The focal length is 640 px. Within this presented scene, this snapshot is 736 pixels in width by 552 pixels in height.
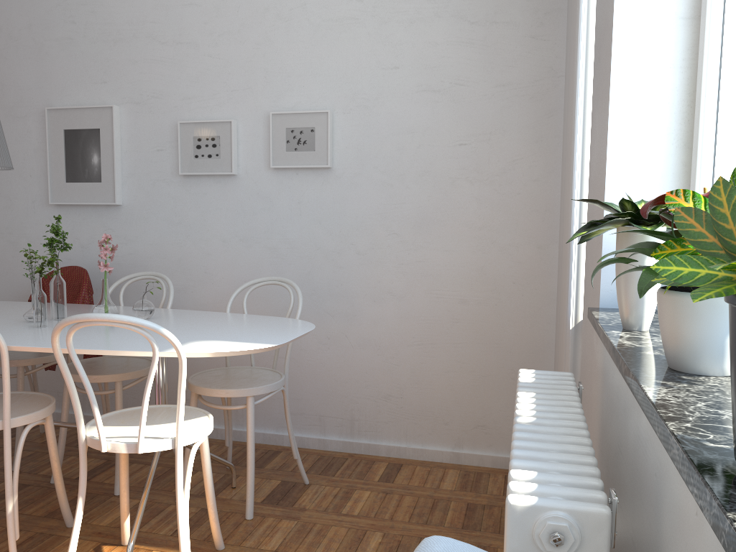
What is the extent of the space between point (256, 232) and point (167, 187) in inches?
22.3

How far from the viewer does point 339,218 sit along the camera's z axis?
3173 millimetres

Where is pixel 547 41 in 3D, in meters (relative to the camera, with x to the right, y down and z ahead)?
(0.80, -1.10, 2.85)

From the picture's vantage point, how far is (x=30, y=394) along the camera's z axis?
7.94 ft

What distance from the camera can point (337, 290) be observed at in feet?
10.5

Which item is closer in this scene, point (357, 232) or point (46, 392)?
point (357, 232)

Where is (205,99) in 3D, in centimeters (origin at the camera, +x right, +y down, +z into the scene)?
(-84, -97, 329)

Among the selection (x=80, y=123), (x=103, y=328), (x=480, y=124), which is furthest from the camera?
(x=80, y=123)

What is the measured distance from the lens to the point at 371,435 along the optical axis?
3241mm

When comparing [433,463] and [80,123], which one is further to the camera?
[80,123]

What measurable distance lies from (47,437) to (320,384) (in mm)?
1328

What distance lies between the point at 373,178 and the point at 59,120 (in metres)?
1.78

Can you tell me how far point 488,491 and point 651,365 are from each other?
6.15 ft

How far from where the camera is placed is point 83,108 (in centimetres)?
342

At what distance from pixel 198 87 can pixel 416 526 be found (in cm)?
238

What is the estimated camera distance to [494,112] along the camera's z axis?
2940 millimetres

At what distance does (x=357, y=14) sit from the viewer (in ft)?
10.0

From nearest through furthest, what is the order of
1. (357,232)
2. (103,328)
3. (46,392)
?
(103,328) < (357,232) < (46,392)

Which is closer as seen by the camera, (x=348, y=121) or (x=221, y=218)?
(x=348, y=121)

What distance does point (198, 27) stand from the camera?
3262mm

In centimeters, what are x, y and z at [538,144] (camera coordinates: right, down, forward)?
(78, -65, 291)

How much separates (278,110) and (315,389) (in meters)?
1.43

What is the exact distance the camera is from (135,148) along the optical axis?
342cm
